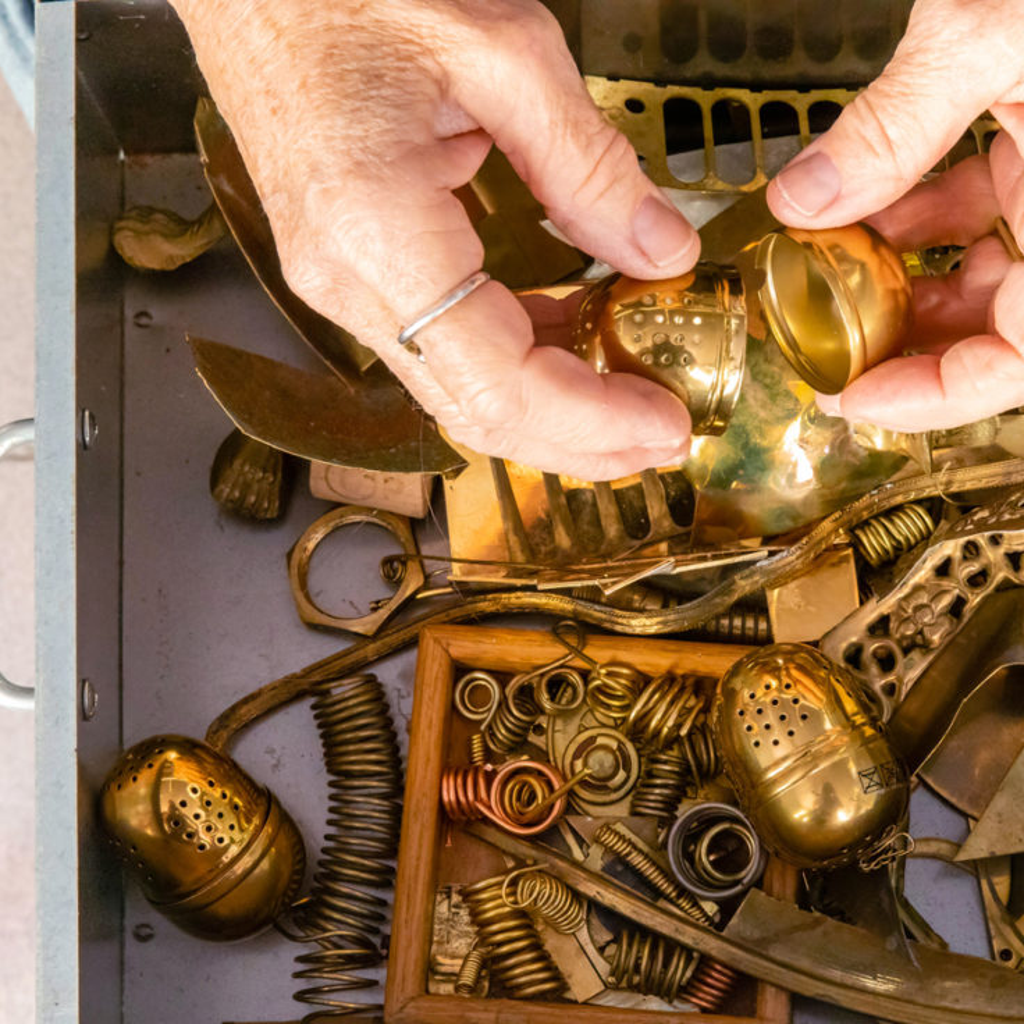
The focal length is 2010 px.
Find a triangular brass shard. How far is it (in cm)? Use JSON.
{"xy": [324, 413], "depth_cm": 56.8}
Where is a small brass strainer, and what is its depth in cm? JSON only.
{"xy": [202, 838], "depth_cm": 53.1}
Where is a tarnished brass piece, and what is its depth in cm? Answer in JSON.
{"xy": [265, 246], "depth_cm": 56.3}
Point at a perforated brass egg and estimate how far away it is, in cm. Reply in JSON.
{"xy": [806, 756], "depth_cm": 52.4}
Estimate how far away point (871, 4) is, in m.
0.57
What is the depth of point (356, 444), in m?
0.56
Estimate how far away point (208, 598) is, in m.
0.60
